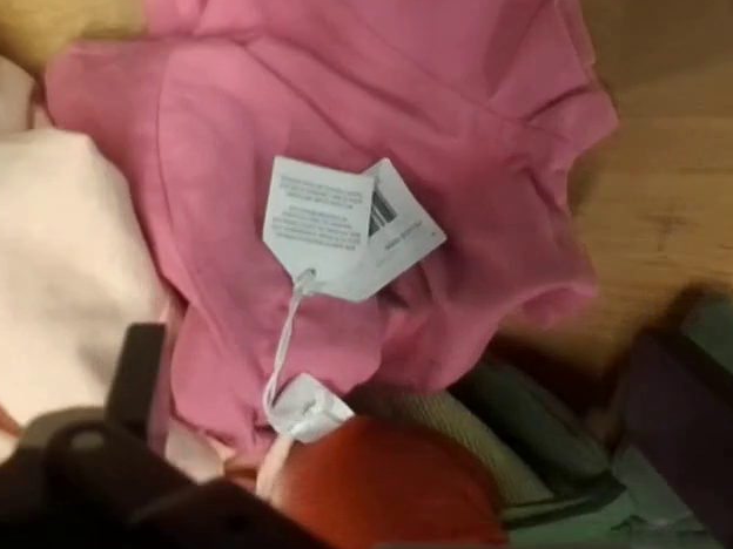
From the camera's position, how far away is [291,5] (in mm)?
263

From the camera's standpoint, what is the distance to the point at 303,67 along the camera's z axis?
265 mm

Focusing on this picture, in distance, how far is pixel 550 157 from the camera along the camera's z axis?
0.28 meters

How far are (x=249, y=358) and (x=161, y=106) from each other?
0.08 m

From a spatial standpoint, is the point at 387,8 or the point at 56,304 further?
the point at 387,8

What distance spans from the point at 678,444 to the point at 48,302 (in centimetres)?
14.7

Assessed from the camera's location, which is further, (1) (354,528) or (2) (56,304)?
(1) (354,528)

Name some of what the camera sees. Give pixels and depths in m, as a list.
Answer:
- white tag [318, 215]: 0.256 m
- red toy [387, 479]: 0.253 m

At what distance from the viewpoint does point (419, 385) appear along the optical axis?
28.6 centimetres

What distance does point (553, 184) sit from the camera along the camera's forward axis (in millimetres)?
280

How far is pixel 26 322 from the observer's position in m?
0.21

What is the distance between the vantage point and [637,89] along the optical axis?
289mm

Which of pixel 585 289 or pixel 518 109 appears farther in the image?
pixel 518 109

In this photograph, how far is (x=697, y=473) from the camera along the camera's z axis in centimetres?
14.8

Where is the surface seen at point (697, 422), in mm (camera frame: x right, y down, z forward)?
(51, 23, 147)

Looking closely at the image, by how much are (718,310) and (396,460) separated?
12.3cm

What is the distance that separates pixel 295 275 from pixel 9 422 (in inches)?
3.52

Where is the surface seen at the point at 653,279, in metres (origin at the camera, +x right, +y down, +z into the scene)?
(0.096, 0.001, 0.312)
